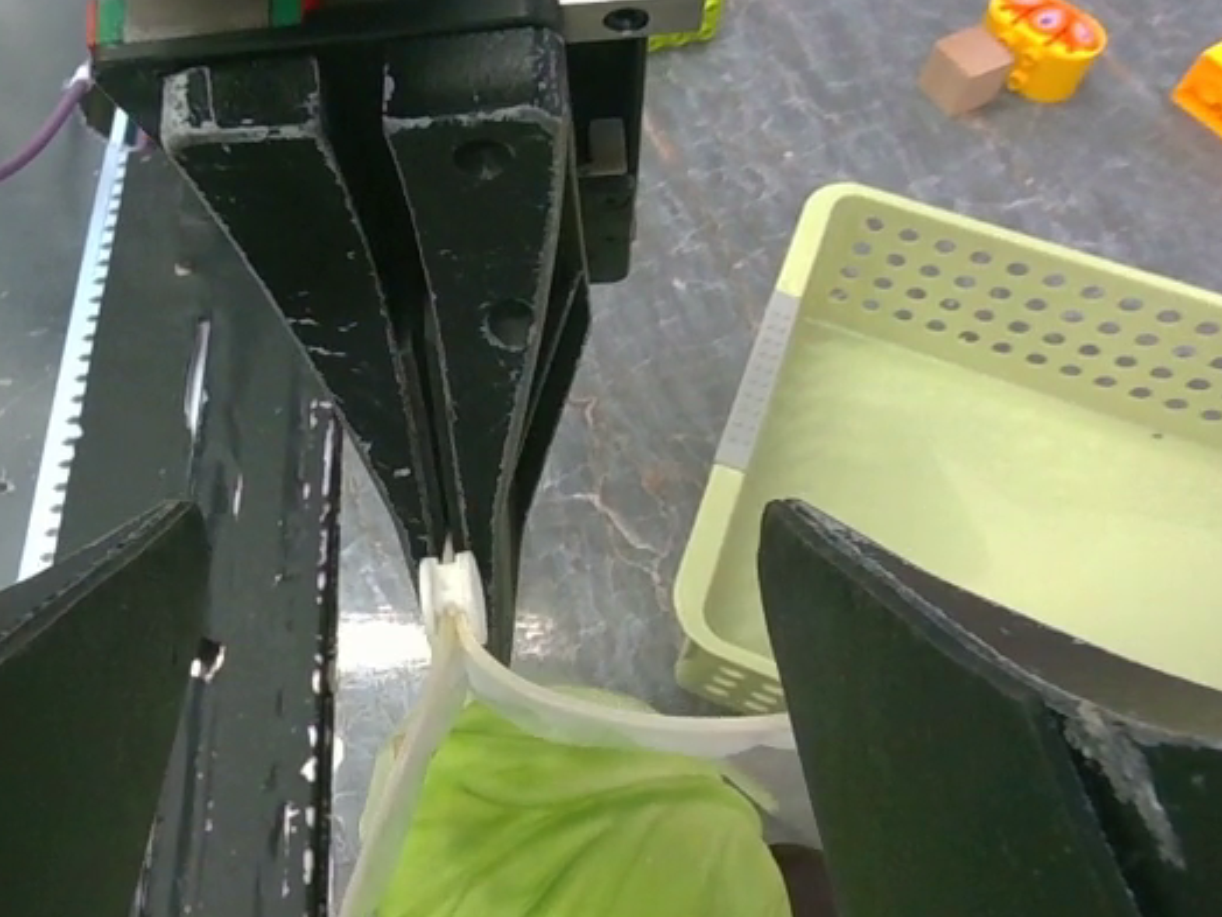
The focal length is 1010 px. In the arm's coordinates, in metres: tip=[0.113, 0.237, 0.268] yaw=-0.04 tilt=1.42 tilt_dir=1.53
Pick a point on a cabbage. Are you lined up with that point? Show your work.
Cabbage: at (581, 855)
Going straight down, the gripper lands at: (481, 578)
Gap right in the image ≈ 0.023 m
Gap up in the image ≈ -0.033 m
Image right, in the arm's axes = (cos(yaw), sin(yaw)) = (cos(-0.04), sin(-0.04)) = (0.999, -0.040)
Image up, in the arm's axes = (-sin(yaw), cos(yaw)) = (0.040, 0.999)
Move = gap right × image right + gap up × image up = 0.023 × (0.999, -0.040) + (-0.033) × (0.040, 0.999) = (0.022, -0.034) m
New position = tip + move = (0.113, 0.237) + (0.022, -0.034) = (0.135, 0.203) m
Distance to move = √(0.022² + (-0.034)²) = 0.040 m
Lined up (within 0.02 m)? 0.040 ≥ 0.02, so no
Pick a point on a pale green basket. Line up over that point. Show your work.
Pale green basket: at (1160, 460)
Going straight down, the gripper lands at: (481, 578)
Gap right in the image ≈ 0.297 m
Gap up in the image ≈ 0.141 m
Image right, in the arm's axes = (cos(yaw), sin(yaw)) = (cos(-0.04), sin(-0.04)) = (0.999, -0.040)
Image up, in the arm's axes = (-sin(yaw), cos(yaw)) = (0.040, 0.999)
Move = gap right × image right + gap up × image up = 0.297 × (0.999, -0.040) + 0.141 × (0.040, 0.999) = (0.302, 0.129) m
New position = tip + move = (0.113, 0.237) + (0.302, 0.129) = (0.415, 0.366) m
Distance to move = √(0.302² + 0.129²) = 0.328 m
Already lined up (within 0.02 m)? 0.328 ≥ 0.02, so no
